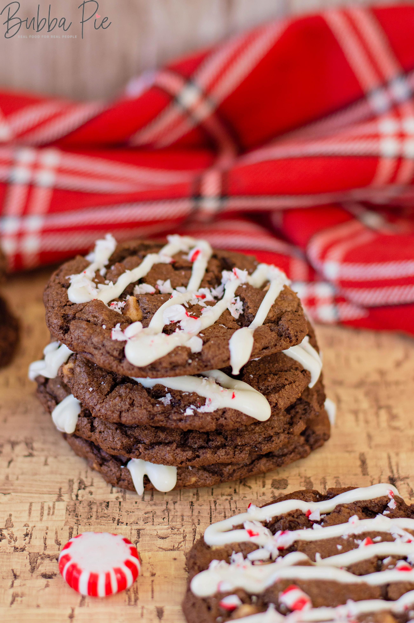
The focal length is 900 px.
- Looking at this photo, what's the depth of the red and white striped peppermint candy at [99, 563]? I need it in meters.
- 0.264 m
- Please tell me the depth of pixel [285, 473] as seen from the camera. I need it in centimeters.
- 30.3 cm
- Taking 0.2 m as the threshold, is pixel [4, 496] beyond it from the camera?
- Yes
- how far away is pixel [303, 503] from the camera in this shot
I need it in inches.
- 11.0 in
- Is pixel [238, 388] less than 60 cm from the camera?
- Yes
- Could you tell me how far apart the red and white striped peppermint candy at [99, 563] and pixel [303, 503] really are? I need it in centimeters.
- 6.5 cm
